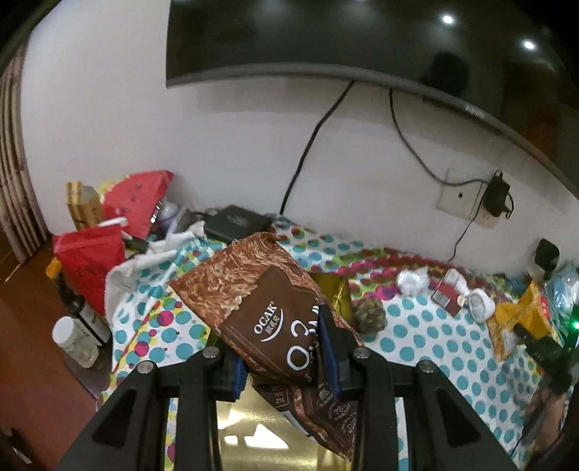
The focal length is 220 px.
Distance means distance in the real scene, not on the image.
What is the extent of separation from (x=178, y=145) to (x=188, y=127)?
0.054 meters

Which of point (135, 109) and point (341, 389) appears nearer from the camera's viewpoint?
point (341, 389)

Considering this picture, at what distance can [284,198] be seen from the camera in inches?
17.28

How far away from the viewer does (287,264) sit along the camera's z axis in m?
0.137

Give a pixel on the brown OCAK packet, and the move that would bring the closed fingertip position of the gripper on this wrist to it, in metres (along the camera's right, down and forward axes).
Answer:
(268,308), offset (-0.008, -0.007, -0.026)

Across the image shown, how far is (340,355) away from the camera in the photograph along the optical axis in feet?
0.257

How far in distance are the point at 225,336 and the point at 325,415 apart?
2.54 inches

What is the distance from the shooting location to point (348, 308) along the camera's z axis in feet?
0.826

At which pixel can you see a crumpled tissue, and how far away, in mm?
(411, 282), 318 mm

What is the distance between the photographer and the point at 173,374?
2.63 inches

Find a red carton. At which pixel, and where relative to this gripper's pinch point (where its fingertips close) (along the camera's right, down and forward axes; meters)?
(446, 297), offset (0.272, 0.045, 0.168)

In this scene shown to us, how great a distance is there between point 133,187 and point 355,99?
50.7cm

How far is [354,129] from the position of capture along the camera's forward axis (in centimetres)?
32.4

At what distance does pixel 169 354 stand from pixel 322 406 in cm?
22.6

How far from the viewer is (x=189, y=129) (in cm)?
39.7

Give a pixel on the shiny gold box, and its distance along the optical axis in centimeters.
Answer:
(253, 435), 16.8 centimeters

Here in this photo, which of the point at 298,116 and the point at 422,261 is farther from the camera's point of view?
the point at 422,261

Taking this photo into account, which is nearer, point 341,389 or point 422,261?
point 341,389

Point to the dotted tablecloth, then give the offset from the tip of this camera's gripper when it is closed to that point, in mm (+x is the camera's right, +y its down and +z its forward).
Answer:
(427, 341), offset (211, 101, 131)

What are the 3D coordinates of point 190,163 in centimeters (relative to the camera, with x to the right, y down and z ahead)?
(-21.8, -19.7, 44.8)

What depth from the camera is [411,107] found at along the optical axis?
10.54 inches

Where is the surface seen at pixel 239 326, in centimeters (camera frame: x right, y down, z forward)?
(-2.0, 3.3, 9.0)
